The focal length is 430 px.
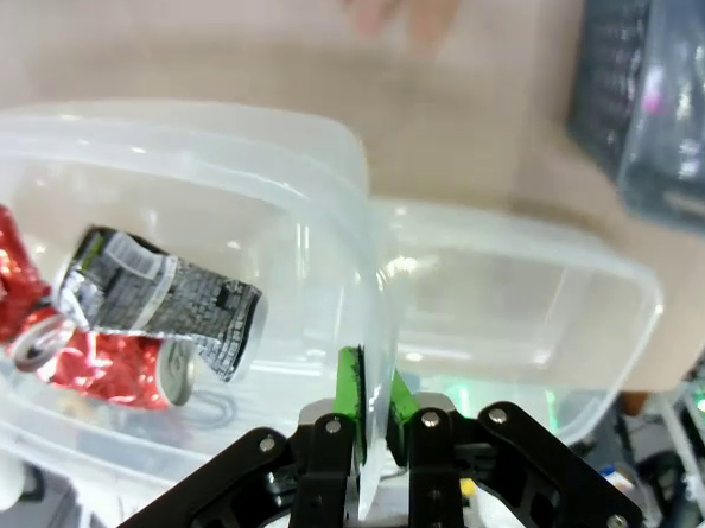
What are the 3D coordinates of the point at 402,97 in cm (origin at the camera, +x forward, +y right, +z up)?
(31.9, 3.9, 13.0)

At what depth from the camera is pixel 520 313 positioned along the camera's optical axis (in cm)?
40.8

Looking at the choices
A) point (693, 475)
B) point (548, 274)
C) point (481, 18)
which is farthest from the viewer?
point (693, 475)

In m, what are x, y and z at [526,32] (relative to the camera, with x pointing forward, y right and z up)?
(0.279, 0.132, 0.178)

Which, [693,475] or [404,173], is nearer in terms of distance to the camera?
[404,173]

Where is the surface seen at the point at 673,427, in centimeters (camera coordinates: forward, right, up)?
(130.1, 129.1, -65.1)

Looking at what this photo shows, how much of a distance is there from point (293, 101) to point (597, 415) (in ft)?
1.27

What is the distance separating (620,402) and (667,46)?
1.76 meters

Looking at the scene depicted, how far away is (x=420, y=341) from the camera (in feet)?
1.44

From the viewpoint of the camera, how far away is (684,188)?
27.2cm

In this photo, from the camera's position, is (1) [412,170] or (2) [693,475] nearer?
(1) [412,170]

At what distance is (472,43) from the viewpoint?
28.9cm

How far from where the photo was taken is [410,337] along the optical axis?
43.7 centimetres

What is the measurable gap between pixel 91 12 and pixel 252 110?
191 mm

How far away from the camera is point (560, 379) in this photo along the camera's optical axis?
1.468 ft

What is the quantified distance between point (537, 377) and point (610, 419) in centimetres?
143.4

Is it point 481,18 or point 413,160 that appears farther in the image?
point 413,160

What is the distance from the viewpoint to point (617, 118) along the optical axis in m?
0.21

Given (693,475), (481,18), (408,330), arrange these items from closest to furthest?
(481,18)
(408,330)
(693,475)

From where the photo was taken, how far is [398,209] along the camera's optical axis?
0.36 metres

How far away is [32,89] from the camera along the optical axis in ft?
1.09

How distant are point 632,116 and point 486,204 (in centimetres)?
17.0

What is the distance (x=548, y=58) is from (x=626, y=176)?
0.13 meters
